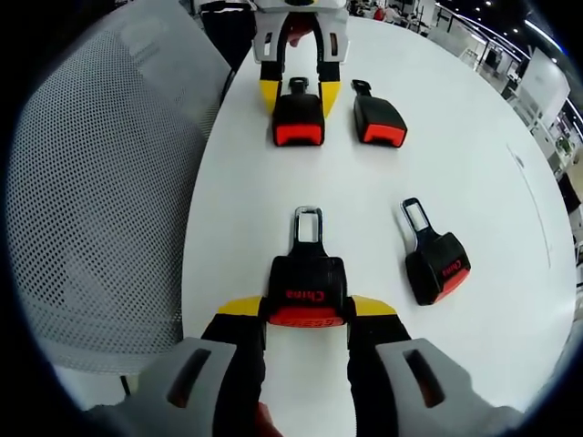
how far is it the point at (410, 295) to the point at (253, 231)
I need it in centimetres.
14.4 centimetres.
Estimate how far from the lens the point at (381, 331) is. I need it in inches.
2.7 inches.
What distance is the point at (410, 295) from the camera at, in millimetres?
134 millimetres.
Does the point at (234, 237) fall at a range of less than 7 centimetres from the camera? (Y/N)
N.
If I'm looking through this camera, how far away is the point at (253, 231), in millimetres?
157 millimetres.
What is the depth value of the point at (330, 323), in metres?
0.111 metres.
